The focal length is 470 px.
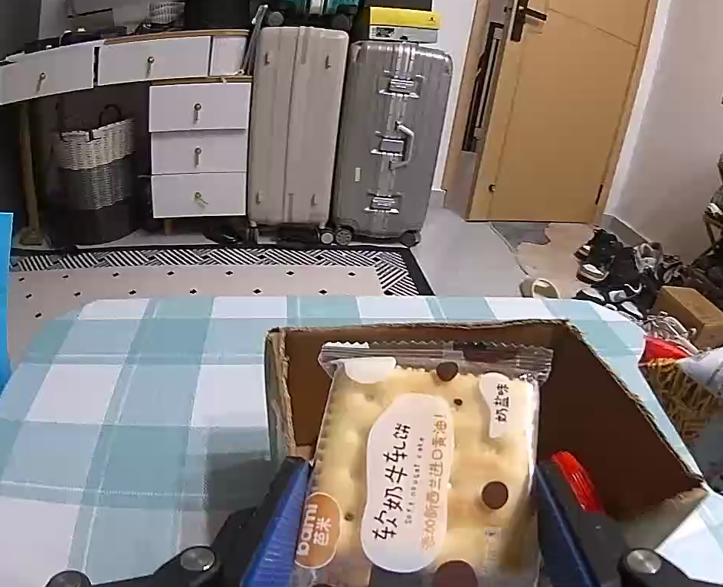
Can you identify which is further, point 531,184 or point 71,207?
point 531,184

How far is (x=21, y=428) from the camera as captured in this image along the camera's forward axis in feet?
1.22

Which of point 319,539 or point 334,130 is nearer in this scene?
point 319,539

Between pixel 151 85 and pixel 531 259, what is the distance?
1988 mm

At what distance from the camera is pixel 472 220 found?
2684 millimetres

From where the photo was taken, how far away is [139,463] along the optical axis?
0.37m

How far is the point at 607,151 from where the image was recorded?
2.87 m

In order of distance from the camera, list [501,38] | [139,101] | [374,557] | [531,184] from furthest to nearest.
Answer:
[531,184] → [501,38] → [139,101] → [374,557]

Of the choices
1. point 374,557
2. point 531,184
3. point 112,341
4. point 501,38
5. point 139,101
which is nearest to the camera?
point 374,557

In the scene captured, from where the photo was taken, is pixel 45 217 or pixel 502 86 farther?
pixel 502 86

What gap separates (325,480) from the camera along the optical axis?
0.333ft

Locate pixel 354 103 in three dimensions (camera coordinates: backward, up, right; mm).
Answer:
(-1930, 821, -49)

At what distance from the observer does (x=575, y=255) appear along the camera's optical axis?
2.45m

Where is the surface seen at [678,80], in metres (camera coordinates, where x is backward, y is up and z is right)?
(-2.407, 1.518, 2.039)

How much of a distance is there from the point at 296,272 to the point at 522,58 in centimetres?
180.4

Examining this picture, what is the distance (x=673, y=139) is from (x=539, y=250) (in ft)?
4.47

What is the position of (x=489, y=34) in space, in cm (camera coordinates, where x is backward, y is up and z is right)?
(-238.3, 153.4, 68.1)

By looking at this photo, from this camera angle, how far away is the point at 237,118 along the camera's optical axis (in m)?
1.92

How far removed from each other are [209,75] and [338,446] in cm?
205.4

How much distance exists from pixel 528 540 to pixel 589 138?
3245 mm

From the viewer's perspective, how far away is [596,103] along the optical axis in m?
2.65

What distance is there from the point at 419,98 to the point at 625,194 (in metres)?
2.01

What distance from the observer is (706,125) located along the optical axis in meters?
2.21
